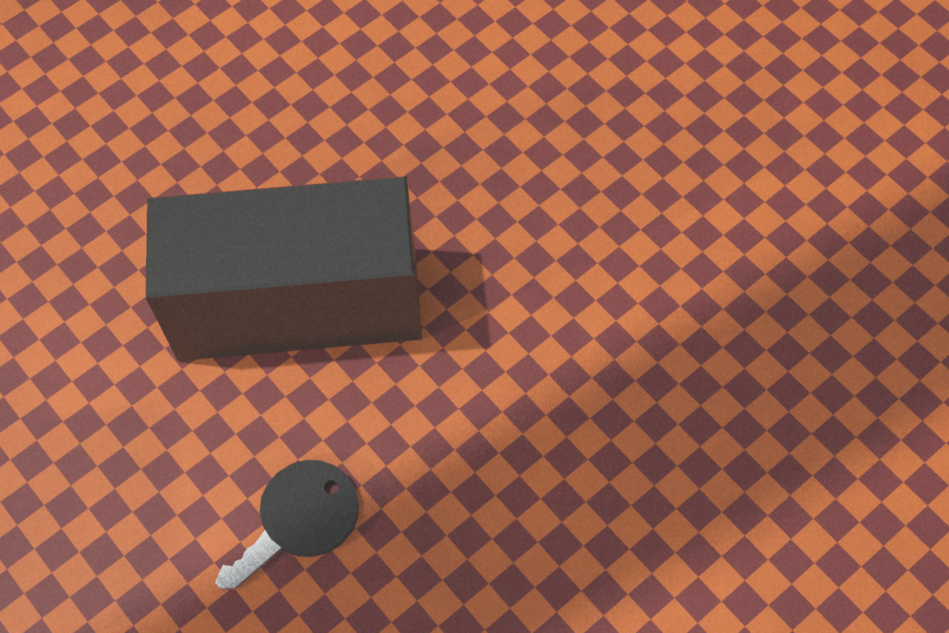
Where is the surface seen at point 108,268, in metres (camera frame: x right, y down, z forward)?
(-0.111, -0.014, 0.422)

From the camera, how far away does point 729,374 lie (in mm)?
403

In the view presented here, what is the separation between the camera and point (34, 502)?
39.0 cm

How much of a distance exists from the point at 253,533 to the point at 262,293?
0.067 metres

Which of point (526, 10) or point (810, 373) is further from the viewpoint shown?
point (526, 10)

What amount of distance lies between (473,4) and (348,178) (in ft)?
0.254

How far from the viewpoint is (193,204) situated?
381mm

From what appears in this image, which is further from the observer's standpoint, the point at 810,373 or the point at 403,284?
the point at 810,373

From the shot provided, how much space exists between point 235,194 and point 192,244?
0.73 inches

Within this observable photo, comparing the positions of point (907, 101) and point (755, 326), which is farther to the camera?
point (907, 101)

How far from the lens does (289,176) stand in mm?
435

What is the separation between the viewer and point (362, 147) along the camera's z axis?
1.441ft

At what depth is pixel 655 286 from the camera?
0.416 metres

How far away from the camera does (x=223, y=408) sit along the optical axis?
15.80 inches

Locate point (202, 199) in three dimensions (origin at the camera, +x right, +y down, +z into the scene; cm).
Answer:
(-7.4, -3.2, 38.2)

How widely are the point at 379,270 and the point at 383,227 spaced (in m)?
0.013

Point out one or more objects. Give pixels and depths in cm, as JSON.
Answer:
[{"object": "box", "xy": [283, 268], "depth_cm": 37.2}]

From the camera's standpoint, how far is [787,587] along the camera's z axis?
0.376 metres
